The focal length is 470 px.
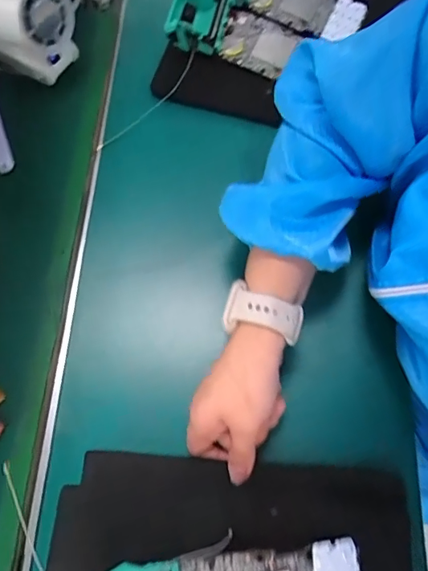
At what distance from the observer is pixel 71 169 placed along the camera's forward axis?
18.57 inches

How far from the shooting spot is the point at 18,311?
0.42 meters

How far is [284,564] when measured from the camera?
12.68 inches

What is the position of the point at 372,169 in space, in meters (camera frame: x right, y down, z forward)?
(0.124, -0.090, 0.358)

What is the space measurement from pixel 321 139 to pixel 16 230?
287mm

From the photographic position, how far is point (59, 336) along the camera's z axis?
0.42 metres

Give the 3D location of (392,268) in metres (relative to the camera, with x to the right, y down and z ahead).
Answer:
(0.126, -0.012, 0.330)

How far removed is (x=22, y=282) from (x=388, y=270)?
310mm

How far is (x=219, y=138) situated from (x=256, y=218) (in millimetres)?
242

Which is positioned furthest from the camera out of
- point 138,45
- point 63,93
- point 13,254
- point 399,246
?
point 138,45

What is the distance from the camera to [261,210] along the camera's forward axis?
337 millimetres

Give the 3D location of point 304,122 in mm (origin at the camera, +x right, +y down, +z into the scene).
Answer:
(72, -129, 364)

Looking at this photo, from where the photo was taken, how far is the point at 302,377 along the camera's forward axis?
403mm

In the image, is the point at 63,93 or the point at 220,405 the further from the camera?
the point at 63,93

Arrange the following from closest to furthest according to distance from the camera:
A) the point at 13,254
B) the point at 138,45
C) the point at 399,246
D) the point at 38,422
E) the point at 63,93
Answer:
the point at 399,246, the point at 38,422, the point at 13,254, the point at 63,93, the point at 138,45

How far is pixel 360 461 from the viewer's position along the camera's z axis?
1.288 ft

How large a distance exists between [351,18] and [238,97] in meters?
0.17

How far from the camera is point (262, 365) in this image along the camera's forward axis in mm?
338

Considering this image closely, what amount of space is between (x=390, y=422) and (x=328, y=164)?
22.7cm

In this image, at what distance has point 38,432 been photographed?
0.39 metres

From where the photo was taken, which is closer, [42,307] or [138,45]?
[42,307]

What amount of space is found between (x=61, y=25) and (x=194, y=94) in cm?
14.4
